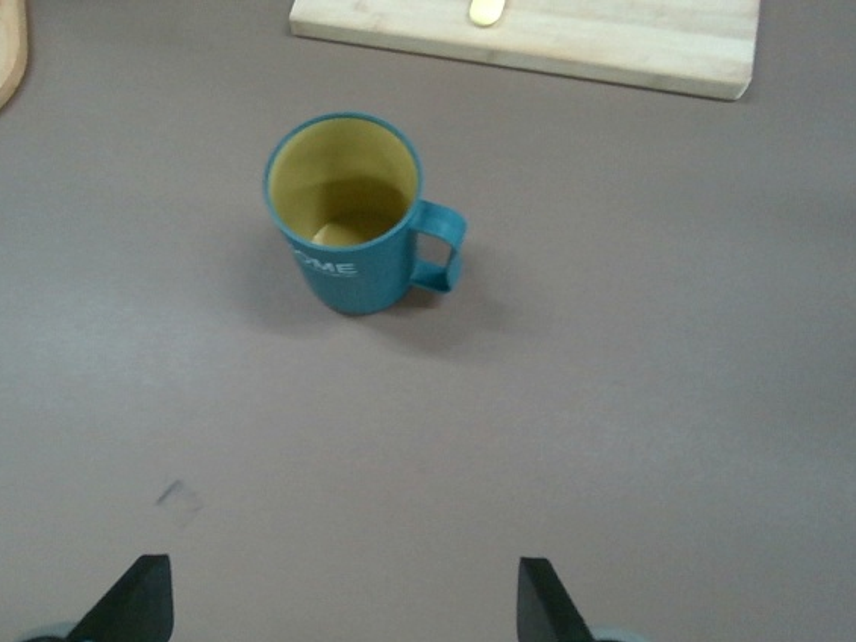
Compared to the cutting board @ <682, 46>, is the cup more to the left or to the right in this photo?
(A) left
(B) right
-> (A)
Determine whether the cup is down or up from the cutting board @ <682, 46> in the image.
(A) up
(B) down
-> (B)
